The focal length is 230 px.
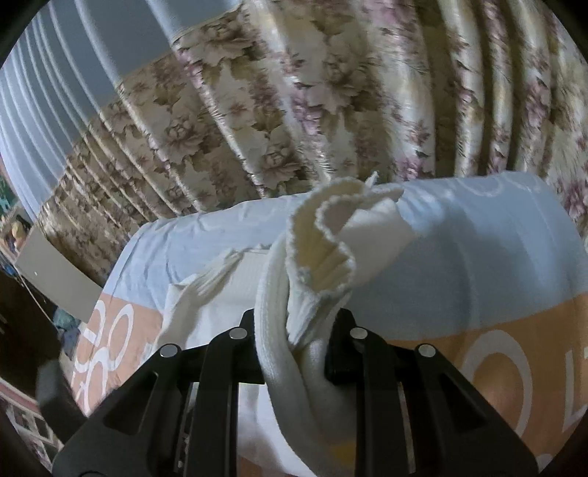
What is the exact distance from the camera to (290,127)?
1.820 feet

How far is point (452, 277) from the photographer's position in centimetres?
21.0

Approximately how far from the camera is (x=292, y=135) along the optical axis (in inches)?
22.72

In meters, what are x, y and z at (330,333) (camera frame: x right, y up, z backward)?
(0.014, -0.038, -0.081)

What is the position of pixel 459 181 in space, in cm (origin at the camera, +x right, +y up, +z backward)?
(26.8, 8.7, -28.9)

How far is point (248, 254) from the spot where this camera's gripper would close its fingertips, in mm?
223

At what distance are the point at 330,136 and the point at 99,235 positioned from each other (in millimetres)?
1634

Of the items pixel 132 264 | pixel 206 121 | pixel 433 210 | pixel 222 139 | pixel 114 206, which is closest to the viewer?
pixel 433 210

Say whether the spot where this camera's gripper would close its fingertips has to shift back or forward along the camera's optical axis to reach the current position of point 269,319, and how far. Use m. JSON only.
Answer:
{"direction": "back", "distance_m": 0.047}

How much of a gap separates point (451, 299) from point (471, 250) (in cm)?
7.3

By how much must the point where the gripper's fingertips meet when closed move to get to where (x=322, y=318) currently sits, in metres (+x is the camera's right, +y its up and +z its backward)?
(0.010, 0.005, 0.047)

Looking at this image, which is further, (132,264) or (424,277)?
(132,264)

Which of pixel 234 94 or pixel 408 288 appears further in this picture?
pixel 234 94

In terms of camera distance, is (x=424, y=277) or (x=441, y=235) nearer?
(x=424, y=277)

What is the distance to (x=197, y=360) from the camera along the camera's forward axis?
0.215 feet

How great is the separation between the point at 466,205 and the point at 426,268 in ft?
0.411

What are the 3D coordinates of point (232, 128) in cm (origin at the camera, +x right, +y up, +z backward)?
(-15.3, 26.5, -50.6)

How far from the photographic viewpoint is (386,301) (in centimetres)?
22.5

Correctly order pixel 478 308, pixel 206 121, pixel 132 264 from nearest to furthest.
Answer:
pixel 478 308 → pixel 132 264 → pixel 206 121

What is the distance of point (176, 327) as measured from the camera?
272mm

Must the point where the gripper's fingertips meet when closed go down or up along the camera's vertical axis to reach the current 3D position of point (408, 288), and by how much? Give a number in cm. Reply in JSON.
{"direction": "down", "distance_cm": 2.3}

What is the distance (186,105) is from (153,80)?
132 mm

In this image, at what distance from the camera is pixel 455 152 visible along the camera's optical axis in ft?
1.389

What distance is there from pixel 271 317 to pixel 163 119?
2.082 ft

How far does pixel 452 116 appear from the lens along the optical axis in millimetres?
387

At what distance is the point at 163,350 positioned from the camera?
0.062m

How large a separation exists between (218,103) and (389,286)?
51.3cm
